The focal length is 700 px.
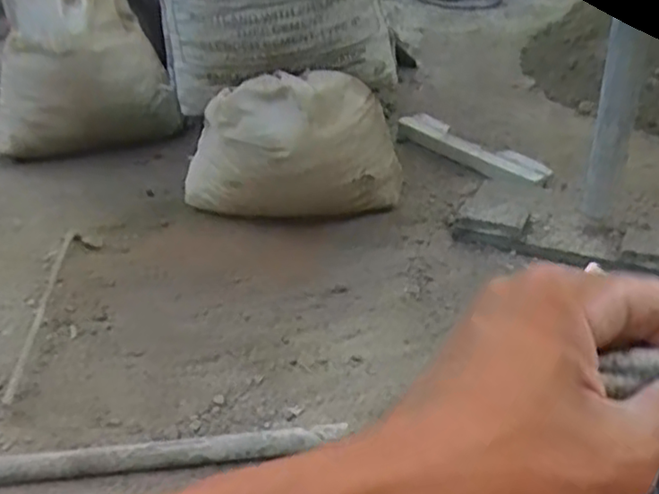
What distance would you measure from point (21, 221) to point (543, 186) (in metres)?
0.875

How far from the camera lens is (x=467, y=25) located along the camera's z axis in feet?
6.458

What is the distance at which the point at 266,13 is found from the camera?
941 mm

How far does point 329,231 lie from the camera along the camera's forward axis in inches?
43.37

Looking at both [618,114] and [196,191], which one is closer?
[618,114]

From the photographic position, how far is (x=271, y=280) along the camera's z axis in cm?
101.0

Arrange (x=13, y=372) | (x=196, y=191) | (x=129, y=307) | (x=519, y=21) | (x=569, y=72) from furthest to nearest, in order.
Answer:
(x=519, y=21), (x=569, y=72), (x=196, y=191), (x=129, y=307), (x=13, y=372)

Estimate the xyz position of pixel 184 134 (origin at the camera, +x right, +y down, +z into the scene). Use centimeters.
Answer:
(-28.6, -22.2, 138.8)

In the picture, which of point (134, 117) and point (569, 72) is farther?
point (569, 72)

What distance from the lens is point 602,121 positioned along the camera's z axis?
36.23 inches

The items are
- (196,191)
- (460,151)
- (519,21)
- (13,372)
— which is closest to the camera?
(13,372)

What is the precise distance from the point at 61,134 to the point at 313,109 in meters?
0.541

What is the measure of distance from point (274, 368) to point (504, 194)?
508 mm

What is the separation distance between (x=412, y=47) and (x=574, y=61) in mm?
427

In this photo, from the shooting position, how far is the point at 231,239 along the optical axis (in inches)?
44.34

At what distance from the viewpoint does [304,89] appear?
952 millimetres

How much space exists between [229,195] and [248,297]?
0.190m

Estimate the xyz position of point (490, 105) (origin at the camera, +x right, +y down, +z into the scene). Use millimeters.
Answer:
(342, -302, 1492)

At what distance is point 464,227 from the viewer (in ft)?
3.394

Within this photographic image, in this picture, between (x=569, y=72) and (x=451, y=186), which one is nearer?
(x=451, y=186)

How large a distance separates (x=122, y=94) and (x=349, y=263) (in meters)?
0.575

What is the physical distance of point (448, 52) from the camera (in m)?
1.802

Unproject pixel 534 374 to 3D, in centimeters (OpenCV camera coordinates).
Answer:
(6.1, 3.8, 20.8)
